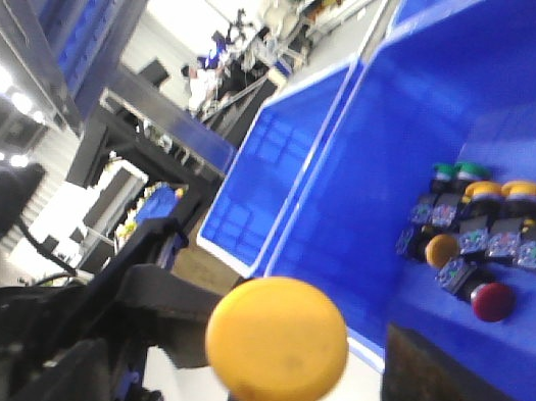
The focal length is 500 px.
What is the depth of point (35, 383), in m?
0.090
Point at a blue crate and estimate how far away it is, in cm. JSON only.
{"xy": [276, 157], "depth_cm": 104.1}
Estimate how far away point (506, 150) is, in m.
0.552
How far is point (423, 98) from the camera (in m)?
0.605
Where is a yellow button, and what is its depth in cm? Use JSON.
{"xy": [276, 342], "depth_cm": 13.1}
